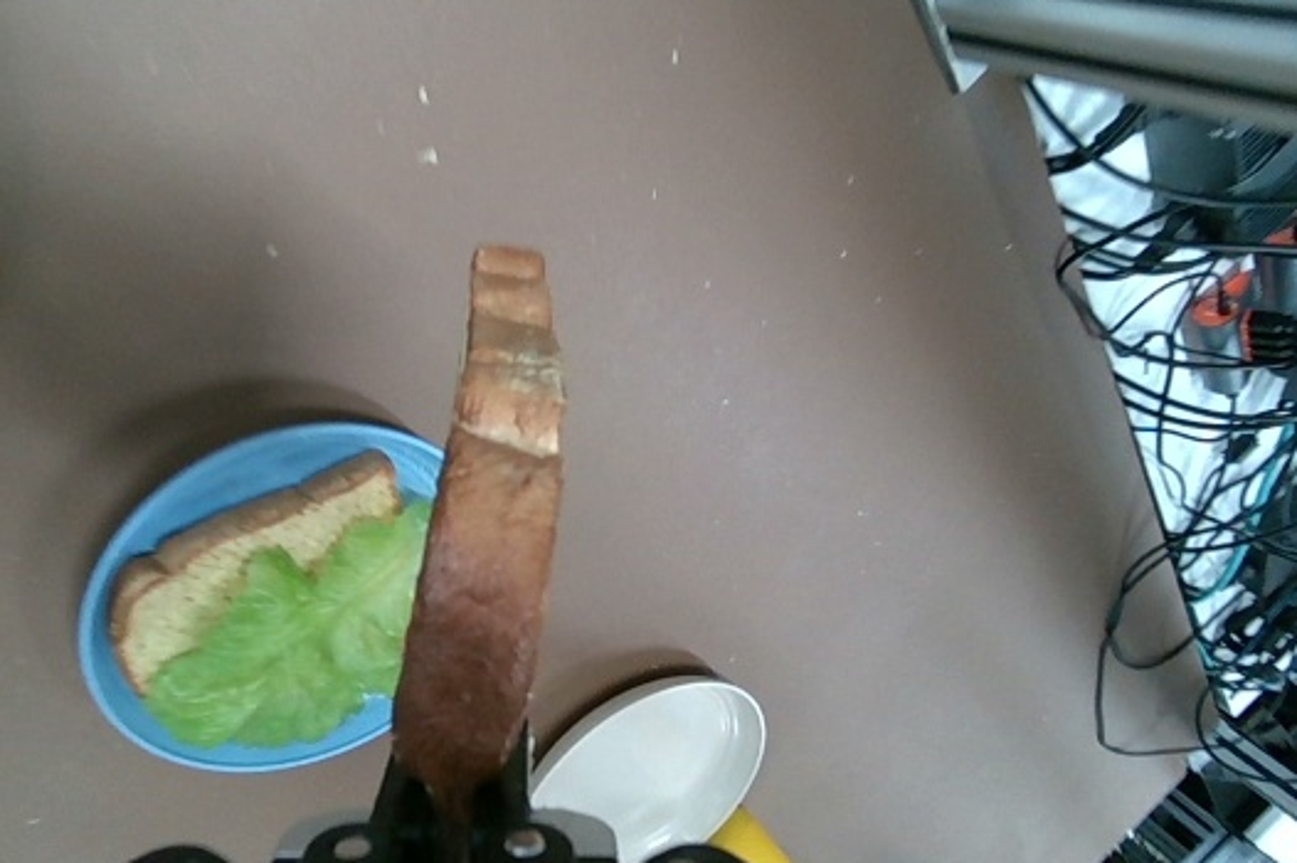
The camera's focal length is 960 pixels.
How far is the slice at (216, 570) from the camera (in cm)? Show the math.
Real size ≈ 14.5 cm
Endpoints: (114, 644), (379, 454)
Size in pixels = √((379 - 114)² + (644 - 454)²) = 326 px
Depth = focal length × real size / size in pixels = 960 × 14.5 / 326 = 42.7 cm
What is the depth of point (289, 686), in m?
0.47
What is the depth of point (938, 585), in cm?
76.1
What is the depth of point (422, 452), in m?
0.46
